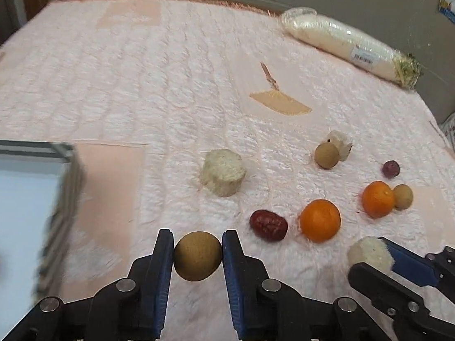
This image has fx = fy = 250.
Which direction, right or left, gets the wrinkled red date over to the small brown round fruit at [403, 196]? Answer in JSON. -> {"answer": "right"}
Quick check: is the wrinkled red date narrow enough for fingers that open to 1.5 in? Answer in JSON. -> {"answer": true}
